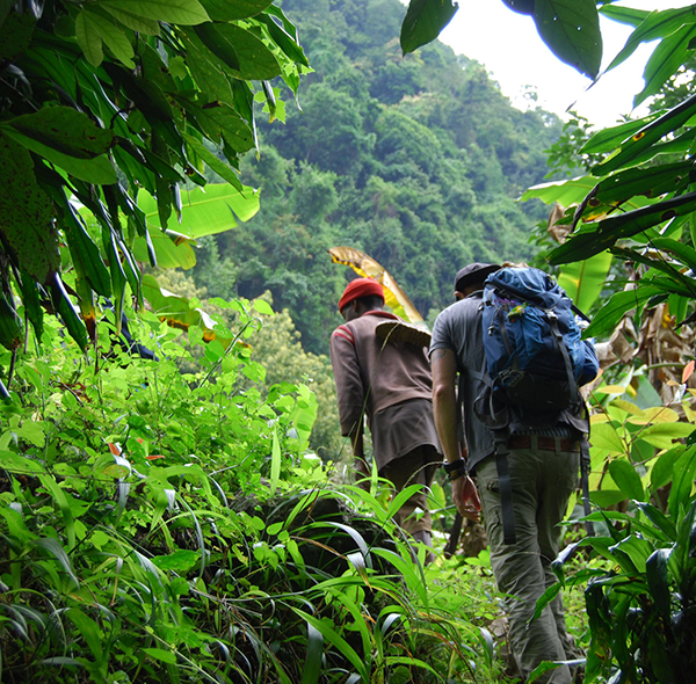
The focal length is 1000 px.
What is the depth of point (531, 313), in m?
3.693
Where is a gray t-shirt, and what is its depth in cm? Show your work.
Location: (472, 358)
Edge pixels: (456, 303), (479, 460)
Span in the image = sqrt((479 - 456)^2 + (460 - 303)^2) = 159 px
Physical span: about 62.8 cm
Depth = focal length * physical span / span in the image = 1000 * 62.8 / 159 = 395.0 cm
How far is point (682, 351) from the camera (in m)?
5.297
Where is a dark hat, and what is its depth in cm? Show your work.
Location: (473, 274)
Edge pixels: (455, 283), (498, 264)
Span in the image = sqrt((498 - 455)^2 + (283 - 264)^2) = 47 px
Physical span: about 19.8 cm
Depth = focal length * physical span / span in the image = 1000 * 19.8 / 47 = 421.3 cm
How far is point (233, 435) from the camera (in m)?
3.274
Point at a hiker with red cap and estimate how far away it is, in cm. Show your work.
Location: (386, 399)
Edge pixels: (354, 281), (426, 545)
Span in the image = sqrt((426 - 354)^2 + (545 - 281)^2) = 274 px
Physical span: about 129.1 cm
Depth = focal length * physical span / span in the image = 1000 * 129.1 / 274 = 471.2 cm
